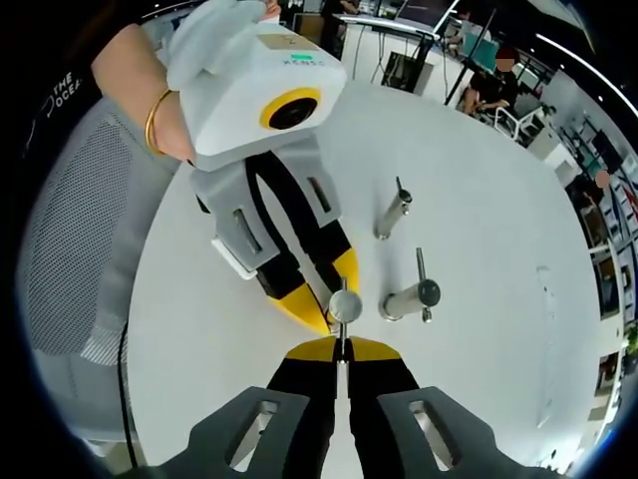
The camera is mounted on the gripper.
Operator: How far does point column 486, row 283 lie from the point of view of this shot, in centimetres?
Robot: 20.8 centimetres
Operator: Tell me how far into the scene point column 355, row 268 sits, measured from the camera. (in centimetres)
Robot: 14.7 centimetres
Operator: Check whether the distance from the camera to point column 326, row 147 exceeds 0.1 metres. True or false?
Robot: True
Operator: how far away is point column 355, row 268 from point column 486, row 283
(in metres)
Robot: 0.188 metres
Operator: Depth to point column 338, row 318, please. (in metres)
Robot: 0.118 metres
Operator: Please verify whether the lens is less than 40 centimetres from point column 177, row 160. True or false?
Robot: True
